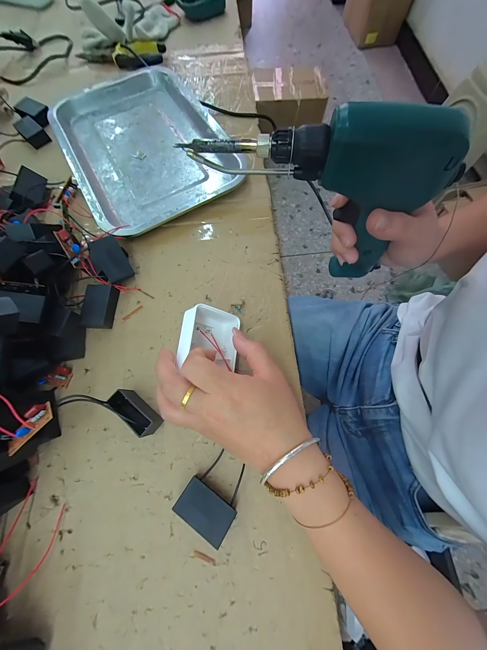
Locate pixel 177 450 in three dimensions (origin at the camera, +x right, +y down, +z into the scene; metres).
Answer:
(-0.064, 0.122, 0.224)

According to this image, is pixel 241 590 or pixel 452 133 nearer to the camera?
pixel 452 133

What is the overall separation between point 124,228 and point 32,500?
29.5 cm

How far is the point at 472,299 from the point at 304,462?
195mm

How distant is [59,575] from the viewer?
0.197 meters

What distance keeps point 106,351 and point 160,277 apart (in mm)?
103

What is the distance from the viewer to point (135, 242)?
0.300 metres

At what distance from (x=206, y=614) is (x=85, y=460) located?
0.164 meters

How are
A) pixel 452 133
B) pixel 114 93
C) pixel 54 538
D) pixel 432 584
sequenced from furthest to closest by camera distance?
pixel 114 93 → pixel 54 538 → pixel 432 584 → pixel 452 133

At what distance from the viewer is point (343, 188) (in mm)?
170

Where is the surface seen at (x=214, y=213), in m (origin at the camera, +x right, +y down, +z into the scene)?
(-0.039, -0.150, 0.311)

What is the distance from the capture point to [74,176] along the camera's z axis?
1.050 ft

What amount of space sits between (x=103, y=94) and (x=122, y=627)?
67.6 cm

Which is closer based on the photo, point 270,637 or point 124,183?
point 270,637

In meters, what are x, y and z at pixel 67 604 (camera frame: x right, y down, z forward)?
(-0.145, 0.229, 0.190)

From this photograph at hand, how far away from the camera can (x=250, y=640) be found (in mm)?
180

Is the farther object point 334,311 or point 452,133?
point 334,311

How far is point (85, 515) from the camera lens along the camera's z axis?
21.1 centimetres

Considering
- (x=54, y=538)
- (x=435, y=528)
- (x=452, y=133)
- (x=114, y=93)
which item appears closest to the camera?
(x=452, y=133)

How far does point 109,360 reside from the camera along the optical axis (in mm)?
255

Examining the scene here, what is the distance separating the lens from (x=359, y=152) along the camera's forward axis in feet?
0.466

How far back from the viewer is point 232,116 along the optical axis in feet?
1.212

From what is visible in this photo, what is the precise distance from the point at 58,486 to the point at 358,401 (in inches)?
15.02
